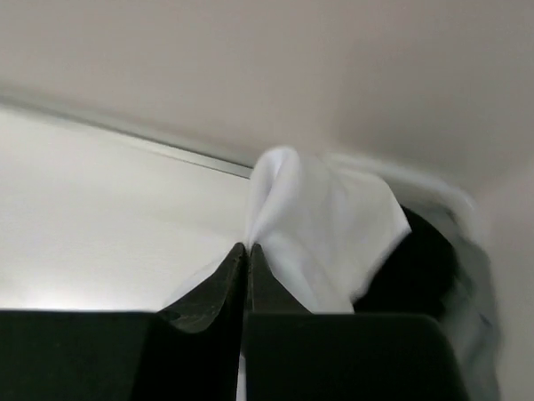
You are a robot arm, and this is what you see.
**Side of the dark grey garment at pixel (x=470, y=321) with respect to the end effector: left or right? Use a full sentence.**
To center on the dark grey garment at pixel (x=470, y=321), the arm must translate right.

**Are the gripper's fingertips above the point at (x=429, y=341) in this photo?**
Yes.

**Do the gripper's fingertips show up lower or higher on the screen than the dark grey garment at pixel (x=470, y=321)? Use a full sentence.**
In the image, the gripper's fingertips appear higher than the dark grey garment at pixel (x=470, y=321).

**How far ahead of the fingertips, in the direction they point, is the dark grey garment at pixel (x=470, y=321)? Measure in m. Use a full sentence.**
In the pointing direction, the distance still to close between the jaws and the dark grey garment at pixel (x=470, y=321) is 0.095 m.

